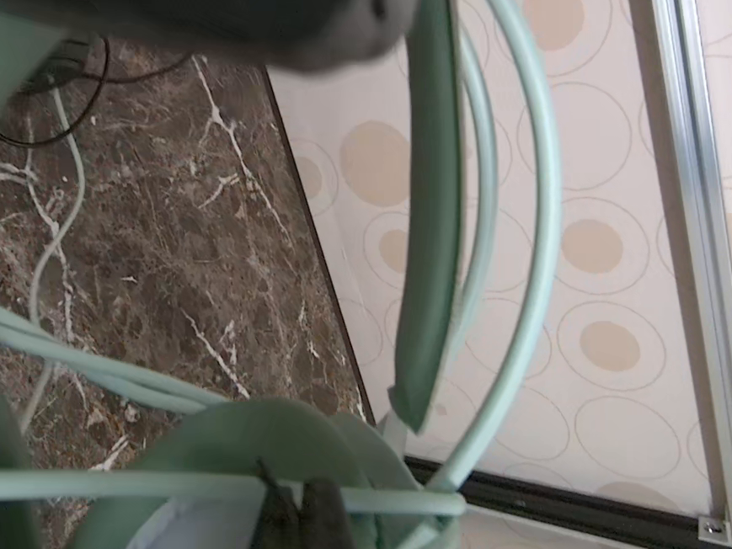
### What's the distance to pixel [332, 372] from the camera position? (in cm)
The depth is 76.4 cm.

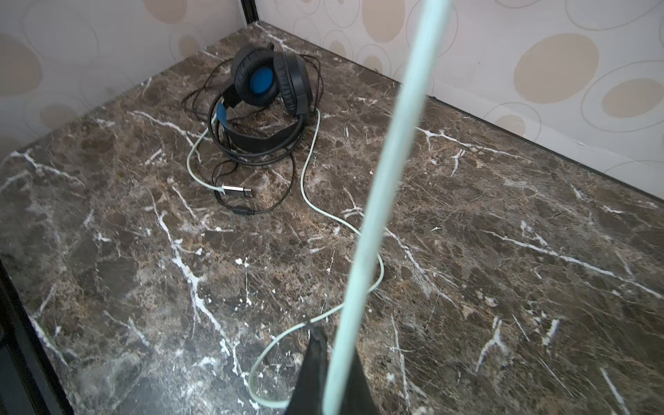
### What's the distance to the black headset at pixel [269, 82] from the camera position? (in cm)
The depth is 47.2 cm.

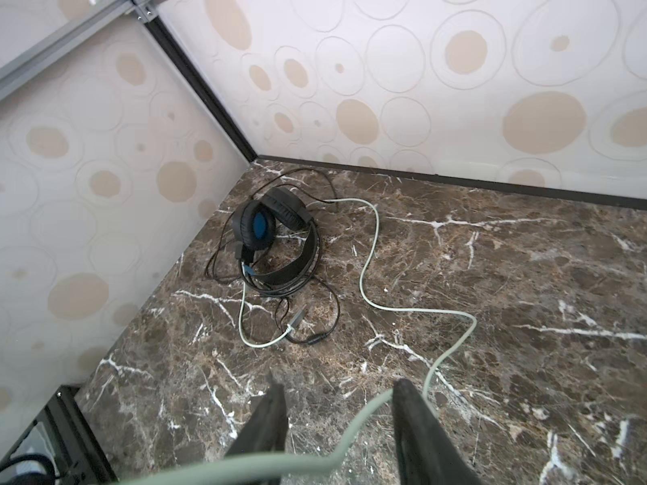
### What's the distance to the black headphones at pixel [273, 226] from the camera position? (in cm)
The depth is 63.5 cm.

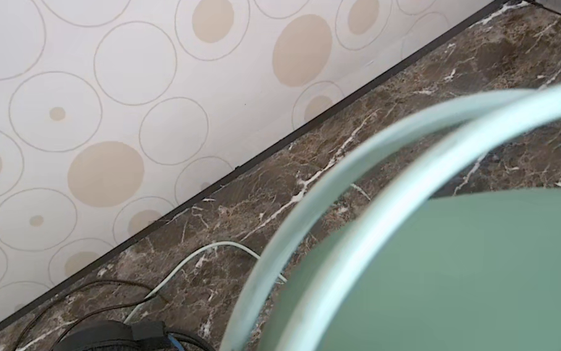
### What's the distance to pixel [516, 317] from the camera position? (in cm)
The depth is 6.6 cm.

